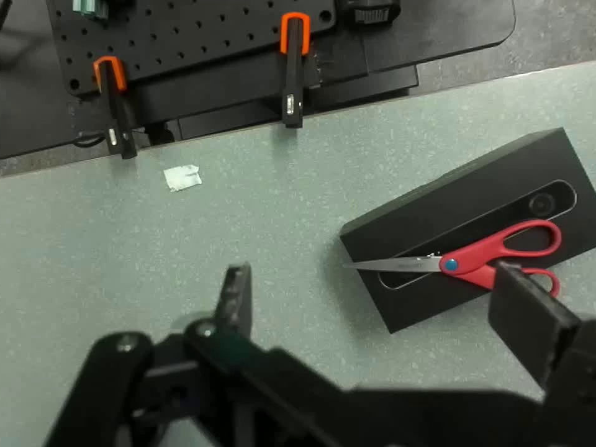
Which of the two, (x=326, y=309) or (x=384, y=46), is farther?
(x=326, y=309)

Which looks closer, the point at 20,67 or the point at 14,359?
the point at 20,67

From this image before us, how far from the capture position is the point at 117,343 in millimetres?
105

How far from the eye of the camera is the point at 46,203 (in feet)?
1.770

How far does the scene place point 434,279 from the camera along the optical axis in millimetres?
420

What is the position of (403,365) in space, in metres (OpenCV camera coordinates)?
(0.114, 0.155, 0.501)

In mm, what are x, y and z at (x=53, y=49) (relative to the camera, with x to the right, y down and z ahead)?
(-279, -199, 510)

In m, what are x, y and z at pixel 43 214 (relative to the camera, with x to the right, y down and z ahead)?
(-0.310, -0.011, 0.542)

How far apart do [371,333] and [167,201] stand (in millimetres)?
273

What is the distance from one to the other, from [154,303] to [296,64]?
0.315m

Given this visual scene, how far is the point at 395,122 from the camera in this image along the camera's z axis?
1.540ft

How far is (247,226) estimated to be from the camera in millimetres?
507

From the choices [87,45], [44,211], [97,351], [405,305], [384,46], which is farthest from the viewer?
[44,211]

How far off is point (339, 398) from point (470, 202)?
35.8cm

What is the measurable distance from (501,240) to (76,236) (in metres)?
0.464

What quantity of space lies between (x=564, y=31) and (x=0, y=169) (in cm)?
167.4

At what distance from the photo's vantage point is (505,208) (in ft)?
1.329

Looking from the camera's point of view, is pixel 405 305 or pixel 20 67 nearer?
pixel 405 305

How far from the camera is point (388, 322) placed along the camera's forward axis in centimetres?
43.0

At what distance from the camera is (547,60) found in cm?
118.1

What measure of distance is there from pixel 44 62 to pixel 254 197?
28.9 cm

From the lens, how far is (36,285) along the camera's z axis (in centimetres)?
55.6

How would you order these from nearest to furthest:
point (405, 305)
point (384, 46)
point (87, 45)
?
point (405, 305) → point (384, 46) → point (87, 45)
